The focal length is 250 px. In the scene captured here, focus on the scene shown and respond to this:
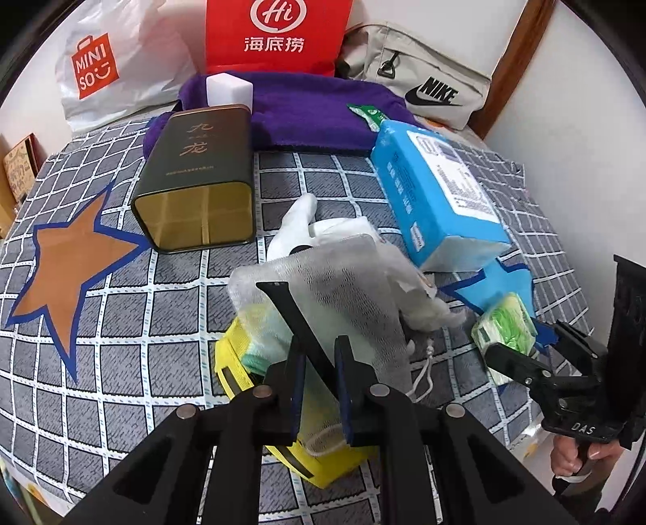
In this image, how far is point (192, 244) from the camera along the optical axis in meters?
0.165

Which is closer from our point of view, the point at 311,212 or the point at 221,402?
the point at 221,402

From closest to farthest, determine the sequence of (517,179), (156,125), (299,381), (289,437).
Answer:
(289,437) < (299,381) < (156,125) < (517,179)

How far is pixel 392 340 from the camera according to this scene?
4.86 inches

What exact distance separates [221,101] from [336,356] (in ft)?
1.052

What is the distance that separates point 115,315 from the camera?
130mm

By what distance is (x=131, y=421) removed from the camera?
10.3 cm

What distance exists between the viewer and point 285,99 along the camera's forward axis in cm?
30.7

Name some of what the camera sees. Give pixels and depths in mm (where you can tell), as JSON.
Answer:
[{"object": "beige pouch", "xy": [424, 76]}, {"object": "checked bed", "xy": [120, 363], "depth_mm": 117}, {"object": "white plastic bag", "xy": [117, 60]}, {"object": "black watch strap", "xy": [300, 323], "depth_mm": 107}, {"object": "dark tin", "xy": [201, 170], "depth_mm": 124}, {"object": "red paper bag", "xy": [279, 34]}]

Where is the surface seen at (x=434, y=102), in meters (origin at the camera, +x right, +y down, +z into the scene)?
(0.229, -0.353, 0.357)

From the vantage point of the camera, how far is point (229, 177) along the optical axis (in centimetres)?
12.6

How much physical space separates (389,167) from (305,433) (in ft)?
0.761

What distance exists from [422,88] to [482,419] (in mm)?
514

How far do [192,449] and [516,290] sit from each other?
0.304 meters

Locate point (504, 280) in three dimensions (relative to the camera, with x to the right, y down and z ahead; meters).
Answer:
(0.203, 0.000, 0.217)

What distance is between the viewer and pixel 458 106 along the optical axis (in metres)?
0.364

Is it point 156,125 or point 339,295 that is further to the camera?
point 156,125

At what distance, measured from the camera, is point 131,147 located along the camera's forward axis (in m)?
0.209
